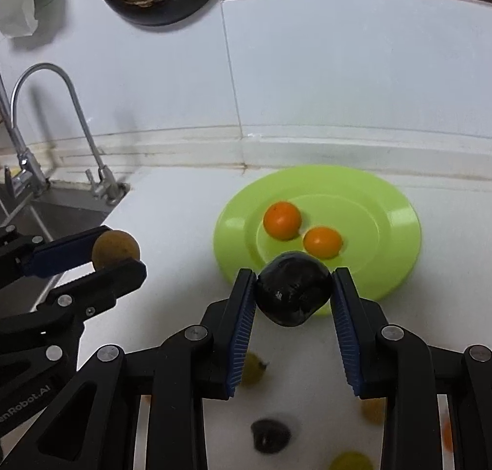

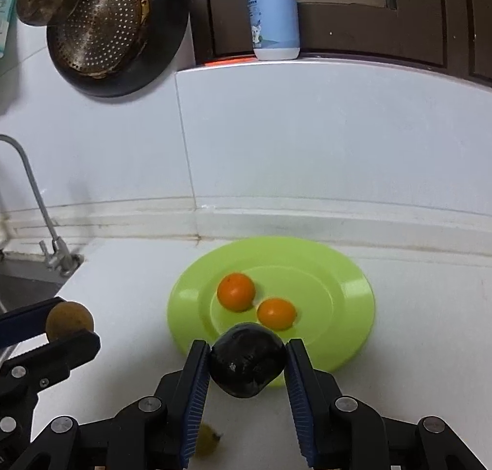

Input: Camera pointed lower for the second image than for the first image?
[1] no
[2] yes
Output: 1
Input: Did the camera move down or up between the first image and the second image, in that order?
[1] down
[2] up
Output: 2
